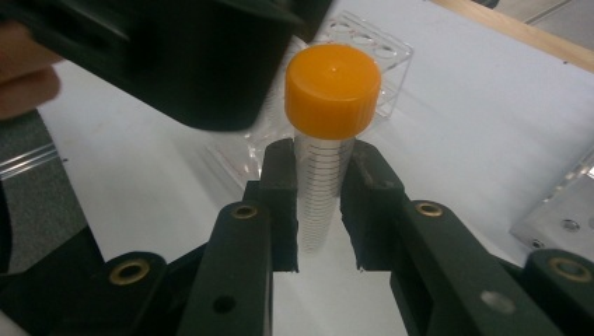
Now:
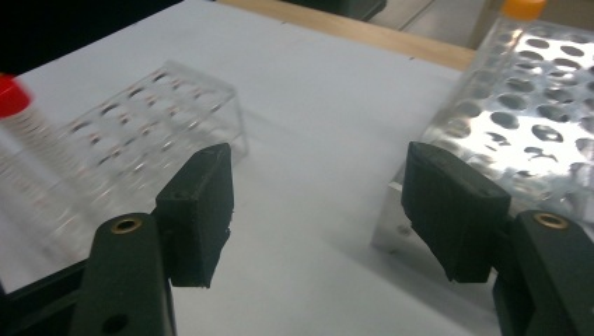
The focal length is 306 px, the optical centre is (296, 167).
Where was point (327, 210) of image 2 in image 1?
[465, 190]
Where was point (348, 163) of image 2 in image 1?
[488, 151]
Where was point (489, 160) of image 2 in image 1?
out of view
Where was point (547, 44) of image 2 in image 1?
out of view
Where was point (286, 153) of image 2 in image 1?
[426, 127]
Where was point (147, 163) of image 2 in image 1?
hidden
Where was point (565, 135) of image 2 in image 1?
out of view
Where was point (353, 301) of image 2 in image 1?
hidden
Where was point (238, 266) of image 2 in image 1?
hidden
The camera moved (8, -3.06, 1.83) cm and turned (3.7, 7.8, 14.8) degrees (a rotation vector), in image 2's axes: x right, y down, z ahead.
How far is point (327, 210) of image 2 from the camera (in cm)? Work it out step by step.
Same point in image 1: (465, 190)
Lens distortion: small
With the camera's turn undone = (465, 190) rotated by (-3.7, -7.8, -14.8) degrees = (418, 171)
Shift in x = 418 − 327 = 91 px
Pixels from centre = 418 − 296 = 122 px
Depth = (focal length × move right − pixels from centre × move ahead) / shift = (306 × 8 − 122 × 1.83) / 91 = (2448 − 223.26) / 91 = 2224.74 / 91 = 24.4 cm
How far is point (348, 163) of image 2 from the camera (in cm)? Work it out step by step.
Same point in image 1: (488, 151)
Lens distortion: small
With the camera's turn undone = (488, 151) rotated by (-3.7, -7.8, -14.8) degrees = (427, 131)
Shift in x = 427 − 348 = 79 px
Pixels from centre = 427 − 296 = 131 px
Depth = (focal length × move right − pixels from centre × move ahead) / shift = (306 × 8 − 131 × 1.83) / 79 = (2448 − 239.73) / 79 = 2208.27 / 79 = 28.0 cm
